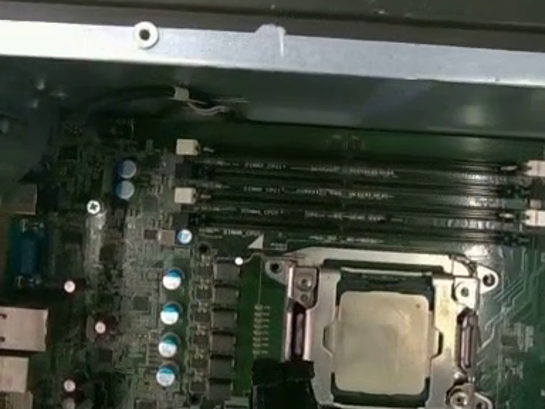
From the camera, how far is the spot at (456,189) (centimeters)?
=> 25.1
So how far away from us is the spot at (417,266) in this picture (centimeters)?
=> 25.0
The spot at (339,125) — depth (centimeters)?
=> 24.0
